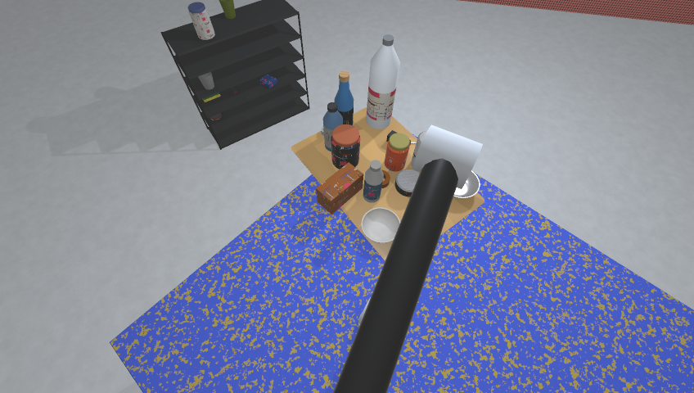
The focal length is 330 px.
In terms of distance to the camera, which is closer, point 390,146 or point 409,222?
point 409,222

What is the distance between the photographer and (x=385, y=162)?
105.8cm

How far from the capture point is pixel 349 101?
40.05 inches

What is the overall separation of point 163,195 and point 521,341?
1.98m

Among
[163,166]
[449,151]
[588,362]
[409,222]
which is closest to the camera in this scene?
[409,222]

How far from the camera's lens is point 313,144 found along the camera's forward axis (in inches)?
44.02

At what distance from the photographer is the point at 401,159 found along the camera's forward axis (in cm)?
100.4

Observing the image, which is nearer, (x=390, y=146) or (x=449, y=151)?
(x=449, y=151)

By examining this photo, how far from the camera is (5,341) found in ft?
5.15

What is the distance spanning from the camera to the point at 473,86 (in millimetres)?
2571

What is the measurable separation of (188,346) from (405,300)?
668 millimetres

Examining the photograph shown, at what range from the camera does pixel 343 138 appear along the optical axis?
0.97 m

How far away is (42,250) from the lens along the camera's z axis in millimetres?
1814

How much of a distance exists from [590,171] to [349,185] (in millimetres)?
1966

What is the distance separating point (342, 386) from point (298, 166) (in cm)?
189.0

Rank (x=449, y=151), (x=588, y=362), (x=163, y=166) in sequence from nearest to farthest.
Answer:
(x=449, y=151) → (x=588, y=362) → (x=163, y=166)

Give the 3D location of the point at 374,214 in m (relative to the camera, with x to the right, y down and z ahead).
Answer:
(0.079, 0.051, 0.962)

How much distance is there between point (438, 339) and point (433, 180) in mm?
557

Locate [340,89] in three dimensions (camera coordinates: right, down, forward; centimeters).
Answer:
(-1.8, -31.6, 99.0)

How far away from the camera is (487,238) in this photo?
0.94 m

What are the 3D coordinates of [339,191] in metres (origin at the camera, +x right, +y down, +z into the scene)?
(-0.022, -0.015, 0.929)

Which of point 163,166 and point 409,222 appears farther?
point 163,166

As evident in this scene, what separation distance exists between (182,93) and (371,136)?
196.3 centimetres
